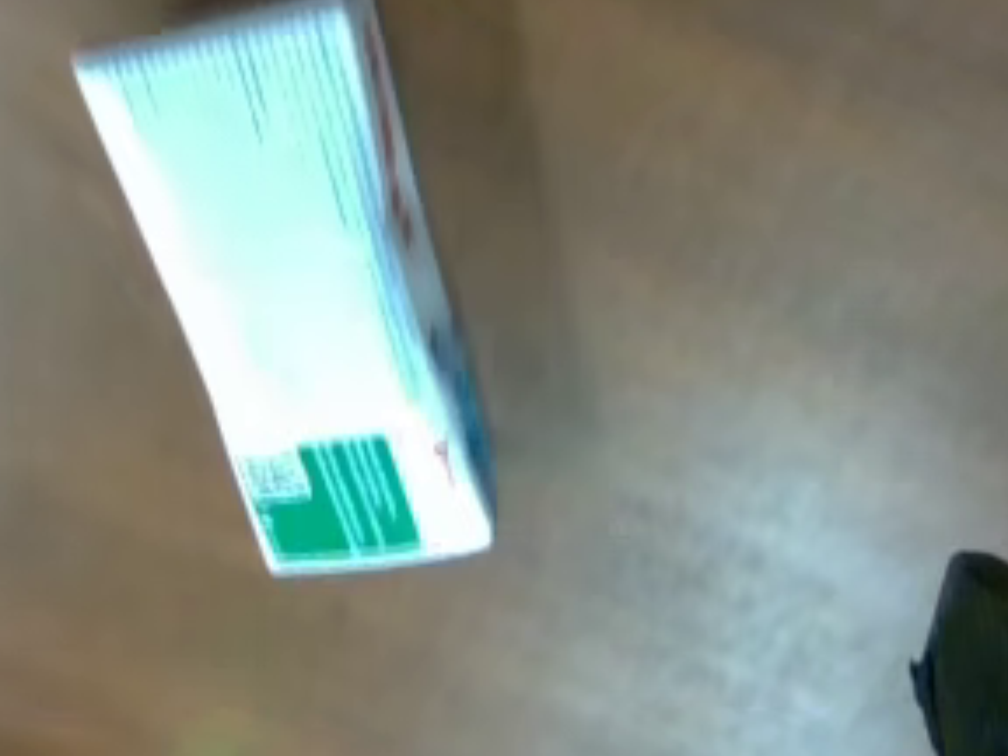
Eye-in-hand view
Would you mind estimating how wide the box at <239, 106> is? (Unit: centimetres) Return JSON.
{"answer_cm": 5.2}
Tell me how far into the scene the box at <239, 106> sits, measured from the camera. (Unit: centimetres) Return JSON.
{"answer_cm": 20.2}
